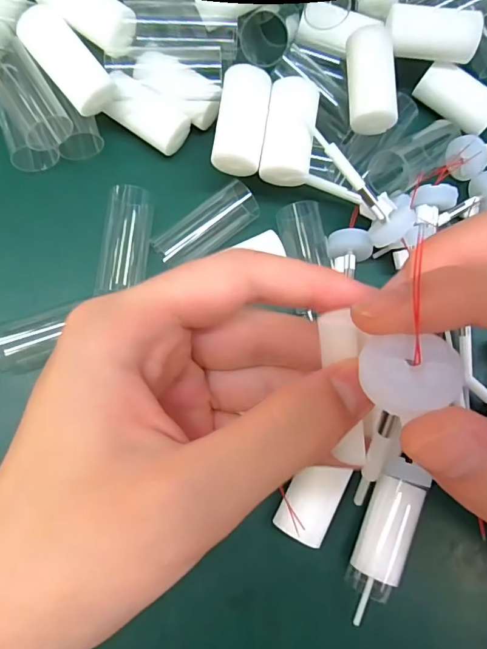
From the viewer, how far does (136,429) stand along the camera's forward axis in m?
0.11

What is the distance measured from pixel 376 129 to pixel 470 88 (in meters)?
0.06

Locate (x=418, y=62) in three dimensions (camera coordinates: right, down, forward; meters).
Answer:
(0.085, -0.128, 0.220)

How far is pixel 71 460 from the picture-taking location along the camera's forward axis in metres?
0.10

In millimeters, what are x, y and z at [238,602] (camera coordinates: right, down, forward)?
(-2, 120, 195)

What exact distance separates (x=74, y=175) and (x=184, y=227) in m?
0.07

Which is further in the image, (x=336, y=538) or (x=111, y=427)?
(x=336, y=538)

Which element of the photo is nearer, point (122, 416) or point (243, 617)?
point (122, 416)

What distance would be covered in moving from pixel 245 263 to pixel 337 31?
15.7 centimetres

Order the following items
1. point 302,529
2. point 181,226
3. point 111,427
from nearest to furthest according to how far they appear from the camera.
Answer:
point 111,427, point 302,529, point 181,226

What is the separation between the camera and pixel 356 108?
197mm

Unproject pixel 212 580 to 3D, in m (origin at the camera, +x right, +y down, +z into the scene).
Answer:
(-0.014, 0.112, 0.196)

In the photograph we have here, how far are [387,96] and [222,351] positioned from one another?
5.66 inches

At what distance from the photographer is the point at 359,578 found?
7.28 inches

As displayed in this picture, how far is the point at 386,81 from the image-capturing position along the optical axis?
0.20 metres

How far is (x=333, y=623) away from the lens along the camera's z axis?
0.638ft

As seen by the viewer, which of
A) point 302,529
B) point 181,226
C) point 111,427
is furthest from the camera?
point 181,226

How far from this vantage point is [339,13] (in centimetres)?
20.8

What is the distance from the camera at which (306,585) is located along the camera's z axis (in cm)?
19.8

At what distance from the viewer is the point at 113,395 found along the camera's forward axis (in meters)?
0.10

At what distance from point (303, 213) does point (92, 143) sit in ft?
0.34

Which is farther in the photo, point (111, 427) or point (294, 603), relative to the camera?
point (294, 603)

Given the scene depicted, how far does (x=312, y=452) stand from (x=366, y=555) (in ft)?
0.37
